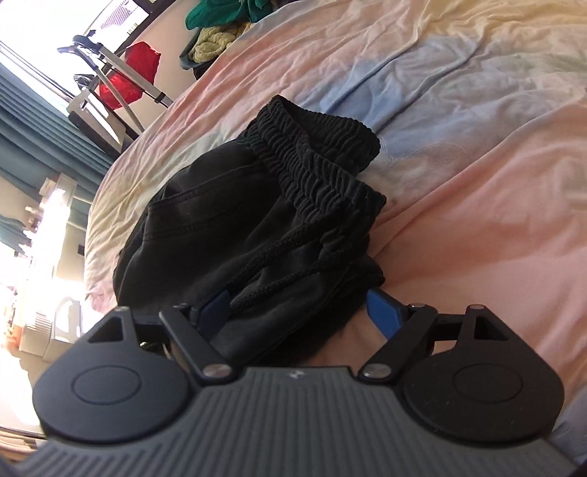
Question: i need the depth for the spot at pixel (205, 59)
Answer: 47.3in

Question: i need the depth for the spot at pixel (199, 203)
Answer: 9.9in

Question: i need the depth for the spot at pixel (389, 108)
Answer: 11.4in

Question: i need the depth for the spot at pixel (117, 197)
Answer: 22.8in

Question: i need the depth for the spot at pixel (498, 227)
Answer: 7.3in

